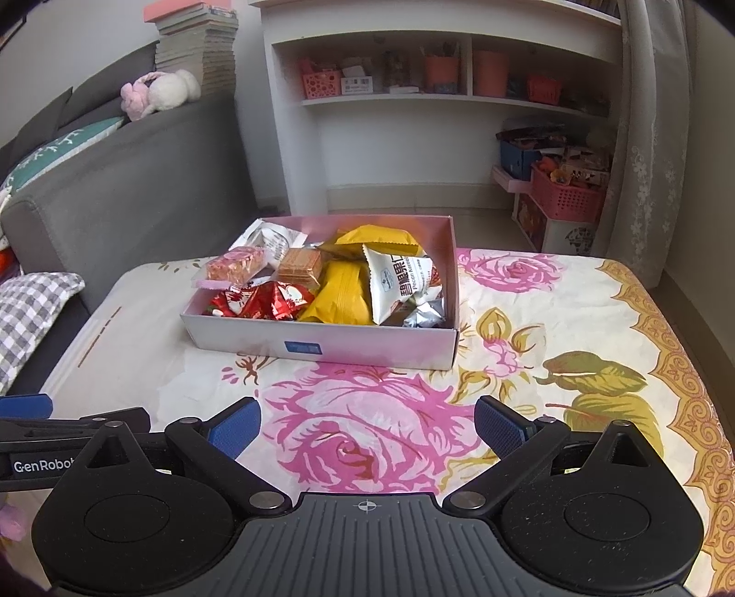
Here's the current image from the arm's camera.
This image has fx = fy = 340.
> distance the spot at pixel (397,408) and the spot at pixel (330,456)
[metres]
I'd say 0.063 meters.
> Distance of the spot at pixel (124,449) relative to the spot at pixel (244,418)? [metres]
I'd say 0.049 meters.
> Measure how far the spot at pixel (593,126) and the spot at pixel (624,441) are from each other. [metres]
Estimated: 1.149 meters.
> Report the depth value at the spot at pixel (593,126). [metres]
Estimated at 0.783 meters.
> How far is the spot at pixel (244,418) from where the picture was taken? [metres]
Roughly 0.111 meters.
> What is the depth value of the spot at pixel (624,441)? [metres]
0.070 meters.
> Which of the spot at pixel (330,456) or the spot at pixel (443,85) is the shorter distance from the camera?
The spot at pixel (330,456), by the look of it.
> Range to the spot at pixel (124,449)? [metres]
Looks like 0.065 meters.
